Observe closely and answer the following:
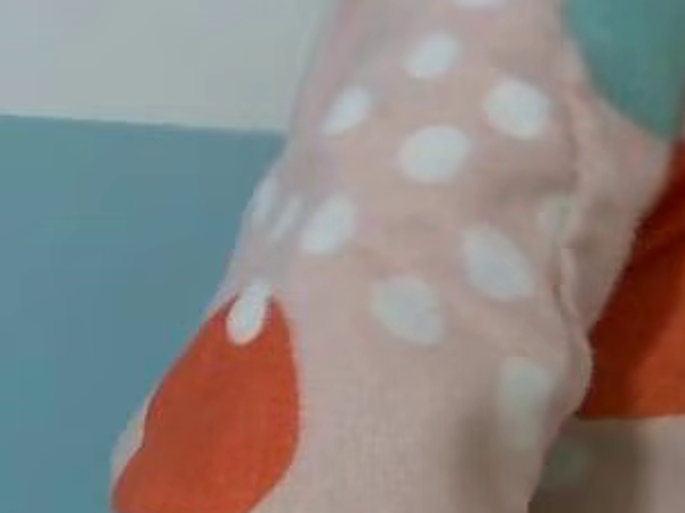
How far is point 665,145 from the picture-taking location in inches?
4.06

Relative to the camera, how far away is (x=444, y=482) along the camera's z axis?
0.070 meters

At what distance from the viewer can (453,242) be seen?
8.5 centimetres

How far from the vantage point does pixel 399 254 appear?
0.271 feet

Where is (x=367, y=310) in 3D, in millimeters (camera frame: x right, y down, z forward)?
(2, 5, 77)

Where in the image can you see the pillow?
(473, 455)

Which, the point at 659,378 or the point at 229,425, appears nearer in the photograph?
the point at 229,425

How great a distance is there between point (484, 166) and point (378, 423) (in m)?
0.031

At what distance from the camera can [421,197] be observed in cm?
8.6

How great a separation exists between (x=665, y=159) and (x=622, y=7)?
16mm

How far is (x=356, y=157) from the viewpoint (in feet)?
0.298

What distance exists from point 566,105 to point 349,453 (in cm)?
4.8

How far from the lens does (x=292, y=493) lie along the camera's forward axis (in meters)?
0.067

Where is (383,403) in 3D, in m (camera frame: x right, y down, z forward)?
(0.003, 0.011, 0.071)

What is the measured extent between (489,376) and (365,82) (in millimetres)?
36

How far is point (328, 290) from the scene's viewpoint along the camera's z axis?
79 millimetres
